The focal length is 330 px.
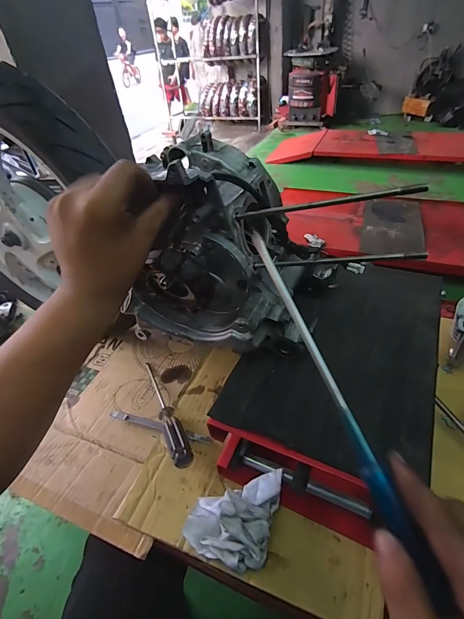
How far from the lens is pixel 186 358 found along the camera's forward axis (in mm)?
643

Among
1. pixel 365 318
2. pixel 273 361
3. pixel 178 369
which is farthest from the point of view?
pixel 178 369

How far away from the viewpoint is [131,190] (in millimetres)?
272

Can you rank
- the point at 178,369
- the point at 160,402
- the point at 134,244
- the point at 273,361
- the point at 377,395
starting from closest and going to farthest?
the point at 134,244
the point at 377,395
the point at 273,361
the point at 160,402
the point at 178,369

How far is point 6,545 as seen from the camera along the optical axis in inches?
42.15

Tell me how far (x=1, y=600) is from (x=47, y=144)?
125.1 centimetres

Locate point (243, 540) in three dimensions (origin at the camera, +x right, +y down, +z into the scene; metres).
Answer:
(0.013, 0.253, 0.366)

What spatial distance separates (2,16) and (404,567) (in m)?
2.08

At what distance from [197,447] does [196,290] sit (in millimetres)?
268

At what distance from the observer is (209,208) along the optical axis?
13.60 inches

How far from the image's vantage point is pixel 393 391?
0.37 m

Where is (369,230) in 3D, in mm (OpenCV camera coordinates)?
(811, -469, 1907)

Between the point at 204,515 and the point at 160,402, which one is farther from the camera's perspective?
the point at 160,402

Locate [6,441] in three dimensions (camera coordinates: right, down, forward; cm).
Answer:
(-19.7, 11.5, 29.2)

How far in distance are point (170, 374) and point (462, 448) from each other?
0.48 metres

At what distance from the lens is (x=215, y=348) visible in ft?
2.13

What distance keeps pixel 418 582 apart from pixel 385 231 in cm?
195.7

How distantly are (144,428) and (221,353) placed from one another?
0.623 ft

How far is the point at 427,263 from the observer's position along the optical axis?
65.29 inches

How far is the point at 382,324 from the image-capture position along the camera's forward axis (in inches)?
18.03

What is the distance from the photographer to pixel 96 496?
1.526 feet

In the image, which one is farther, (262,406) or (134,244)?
(262,406)

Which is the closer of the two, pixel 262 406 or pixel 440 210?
pixel 262 406
